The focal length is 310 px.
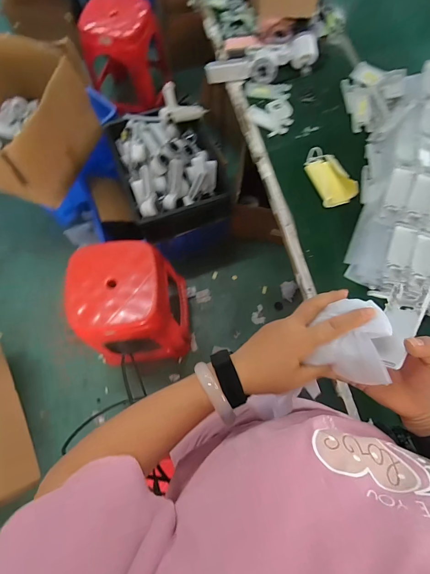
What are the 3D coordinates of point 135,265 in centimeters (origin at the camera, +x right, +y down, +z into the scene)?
(-24.4, -6.5, 95.4)

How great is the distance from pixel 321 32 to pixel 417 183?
0.562m

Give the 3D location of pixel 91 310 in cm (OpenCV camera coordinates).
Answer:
(-36.9, 7.0, 92.5)

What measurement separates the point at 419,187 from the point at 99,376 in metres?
1.289

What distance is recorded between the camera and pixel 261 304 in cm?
143.9

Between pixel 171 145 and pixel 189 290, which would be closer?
pixel 171 145

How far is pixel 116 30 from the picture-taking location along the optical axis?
4.576 feet

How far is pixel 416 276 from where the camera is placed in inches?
21.93

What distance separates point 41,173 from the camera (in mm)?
1011

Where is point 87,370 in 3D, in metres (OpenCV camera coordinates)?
(-0.552, 0.363, 1.339)

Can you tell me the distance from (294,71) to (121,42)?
1.076 metres

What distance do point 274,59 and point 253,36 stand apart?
0.114 m

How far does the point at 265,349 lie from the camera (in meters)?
0.329

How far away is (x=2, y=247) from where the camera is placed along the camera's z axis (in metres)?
1.502

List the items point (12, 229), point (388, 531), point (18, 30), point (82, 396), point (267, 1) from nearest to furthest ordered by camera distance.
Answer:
point (388, 531) < point (267, 1) < point (82, 396) < point (12, 229) < point (18, 30)

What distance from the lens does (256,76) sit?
30.64 inches

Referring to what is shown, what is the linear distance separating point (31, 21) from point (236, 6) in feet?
5.220

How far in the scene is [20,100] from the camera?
1156 millimetres

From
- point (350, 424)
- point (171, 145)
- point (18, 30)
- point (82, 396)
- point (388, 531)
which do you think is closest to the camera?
point (388, 531)

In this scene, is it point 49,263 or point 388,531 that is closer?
point 388,531

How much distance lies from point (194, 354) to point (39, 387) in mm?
676

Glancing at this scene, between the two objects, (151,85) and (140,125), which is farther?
(151,85)

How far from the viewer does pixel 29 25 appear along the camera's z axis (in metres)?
1.795
